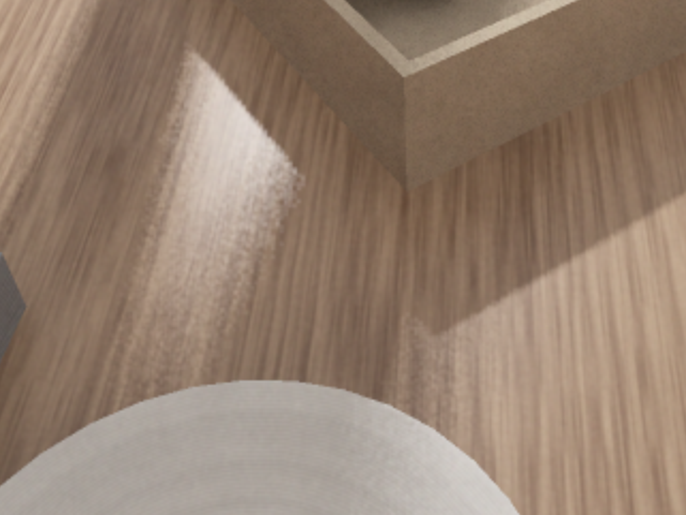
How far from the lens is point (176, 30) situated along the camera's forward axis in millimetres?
609

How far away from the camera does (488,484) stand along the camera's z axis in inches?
15.42

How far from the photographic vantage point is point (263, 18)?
58.7 centimetres

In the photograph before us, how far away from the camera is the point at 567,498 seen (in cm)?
40.8

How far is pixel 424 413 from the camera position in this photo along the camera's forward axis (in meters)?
0.437
